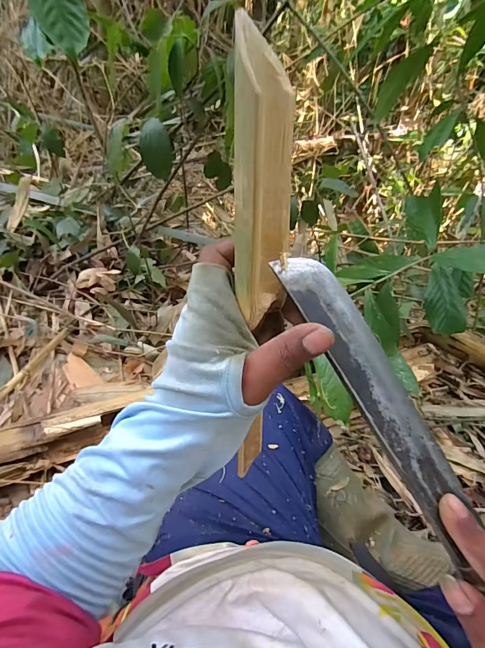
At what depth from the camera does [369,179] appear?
1.633 metres

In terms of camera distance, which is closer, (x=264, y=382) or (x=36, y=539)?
(x=264, y=382)

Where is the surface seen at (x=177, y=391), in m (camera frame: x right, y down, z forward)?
(-0.039, 0.041, 0.226)

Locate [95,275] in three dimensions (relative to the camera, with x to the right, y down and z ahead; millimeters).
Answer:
(-307, -101, 779)

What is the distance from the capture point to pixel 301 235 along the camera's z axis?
1136mm

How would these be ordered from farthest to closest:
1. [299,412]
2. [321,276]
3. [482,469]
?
[482,469], [299,412], [321,276]

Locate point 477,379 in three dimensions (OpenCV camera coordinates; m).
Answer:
(0.619, 0.147, 0.999)

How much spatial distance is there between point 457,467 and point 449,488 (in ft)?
1.998

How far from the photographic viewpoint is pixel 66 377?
0.725 m

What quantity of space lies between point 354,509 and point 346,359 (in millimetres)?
451

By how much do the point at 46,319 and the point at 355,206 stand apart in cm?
127.4

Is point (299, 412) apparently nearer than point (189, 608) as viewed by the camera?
No

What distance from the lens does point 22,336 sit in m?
0.755

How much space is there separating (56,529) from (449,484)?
0.851 feet

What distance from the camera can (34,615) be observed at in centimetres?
22.1

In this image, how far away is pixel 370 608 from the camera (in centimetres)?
29.2

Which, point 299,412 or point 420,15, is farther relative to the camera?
point 420,15

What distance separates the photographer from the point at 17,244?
0.883 metres

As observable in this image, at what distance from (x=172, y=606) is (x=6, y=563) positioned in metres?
0.132

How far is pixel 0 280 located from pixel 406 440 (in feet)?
2.872

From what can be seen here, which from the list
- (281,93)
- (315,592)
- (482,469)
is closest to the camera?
(281,93)

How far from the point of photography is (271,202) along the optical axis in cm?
22.4

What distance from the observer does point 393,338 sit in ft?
2.097
